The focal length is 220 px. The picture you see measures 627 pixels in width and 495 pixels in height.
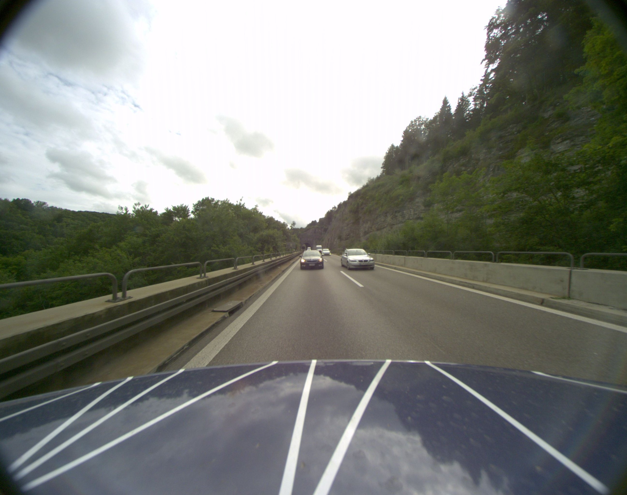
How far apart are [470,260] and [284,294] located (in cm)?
2111

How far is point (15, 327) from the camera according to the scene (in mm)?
21852

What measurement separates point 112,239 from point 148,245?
6920 millimetres

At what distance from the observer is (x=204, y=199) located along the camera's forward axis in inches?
1891

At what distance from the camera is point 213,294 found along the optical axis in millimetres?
5321

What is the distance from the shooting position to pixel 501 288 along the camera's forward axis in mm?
7319

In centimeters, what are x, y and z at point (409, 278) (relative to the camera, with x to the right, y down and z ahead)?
(480, 145, 1120)

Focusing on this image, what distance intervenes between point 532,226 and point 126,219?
46.6 metres

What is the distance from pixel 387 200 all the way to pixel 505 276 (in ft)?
185

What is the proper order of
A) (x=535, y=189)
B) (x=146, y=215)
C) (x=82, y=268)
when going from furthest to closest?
(x=146, y=215)
(x=82, y=268)
(x=535, y=189)

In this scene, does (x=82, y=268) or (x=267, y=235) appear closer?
(x=82, y=268)

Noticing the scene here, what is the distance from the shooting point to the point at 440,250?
2367 centimetres

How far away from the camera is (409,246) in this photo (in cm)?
2778

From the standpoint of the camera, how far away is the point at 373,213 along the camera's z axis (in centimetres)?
6544

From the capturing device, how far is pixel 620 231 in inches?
397

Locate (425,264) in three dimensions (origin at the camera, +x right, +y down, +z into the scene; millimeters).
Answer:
(6172, 820, 12248)

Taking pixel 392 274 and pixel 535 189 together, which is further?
pixel 535 189

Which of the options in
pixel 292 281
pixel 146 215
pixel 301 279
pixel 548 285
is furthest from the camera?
pixel 146 215

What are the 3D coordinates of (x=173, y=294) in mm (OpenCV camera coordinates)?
(-2721, 862, 4240)

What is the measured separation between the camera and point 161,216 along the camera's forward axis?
41.4 meters

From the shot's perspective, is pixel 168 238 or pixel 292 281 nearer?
pixel 292 281

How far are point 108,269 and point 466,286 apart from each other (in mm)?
31135

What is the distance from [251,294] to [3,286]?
36.9m
